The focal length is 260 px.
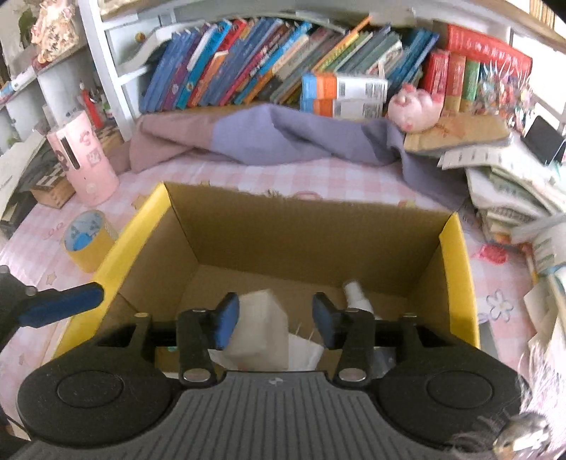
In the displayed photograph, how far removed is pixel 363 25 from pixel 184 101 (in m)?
0.412

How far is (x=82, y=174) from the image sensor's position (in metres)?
0.350

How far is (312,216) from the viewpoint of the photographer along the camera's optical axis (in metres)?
0.193

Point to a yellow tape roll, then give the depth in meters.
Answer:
(88, 244), 0.280 meters

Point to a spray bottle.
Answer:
(357, 297)

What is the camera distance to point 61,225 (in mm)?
382

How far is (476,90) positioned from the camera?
1.181 ft

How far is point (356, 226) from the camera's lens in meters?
0.189

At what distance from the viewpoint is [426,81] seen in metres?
0.362

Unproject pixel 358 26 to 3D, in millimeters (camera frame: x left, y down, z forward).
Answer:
(-141, -351, 321)

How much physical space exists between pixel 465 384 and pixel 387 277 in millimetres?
187

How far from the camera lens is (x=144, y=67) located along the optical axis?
0.479 m

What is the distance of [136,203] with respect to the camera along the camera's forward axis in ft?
1.276

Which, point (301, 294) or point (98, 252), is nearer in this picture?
point (301, 294)

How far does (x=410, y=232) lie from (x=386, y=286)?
0.247 feet

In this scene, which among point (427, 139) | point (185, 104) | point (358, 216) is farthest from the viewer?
point (185, 104)

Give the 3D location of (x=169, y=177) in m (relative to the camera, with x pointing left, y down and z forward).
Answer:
(0.182, -0.102, 0.425)

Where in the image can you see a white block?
[258, 329]

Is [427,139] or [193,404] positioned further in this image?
[427,139]

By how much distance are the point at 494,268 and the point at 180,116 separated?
0.560 m
